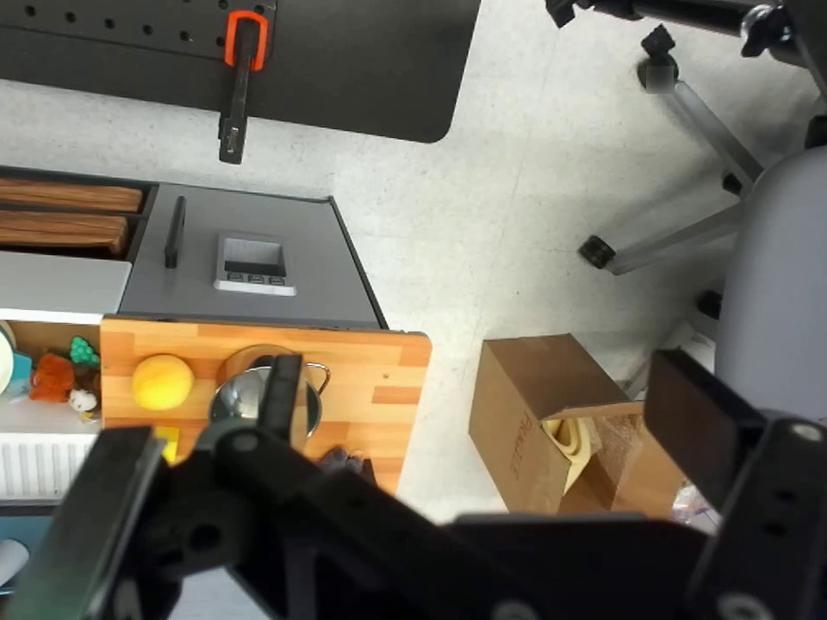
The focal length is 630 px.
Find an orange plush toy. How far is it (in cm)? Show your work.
Location: (53, 375)
Opposite edges: (50, 401), (56, 355)
Size in the image = √((56 − 50)² + (401 − 355)²) = 46 px
Real size ≈ 5.7 cm
Depth = focal length × real size ÷ size in the image = 630 × 5.7 ÷ 46 = 78.1 cm
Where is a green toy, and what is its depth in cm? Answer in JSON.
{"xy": [83, 356], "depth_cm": 79.2}
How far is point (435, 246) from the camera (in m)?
1.369
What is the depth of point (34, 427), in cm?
76.6
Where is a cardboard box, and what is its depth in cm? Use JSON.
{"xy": [543, 381], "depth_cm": 137.0}
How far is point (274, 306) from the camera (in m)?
0.805
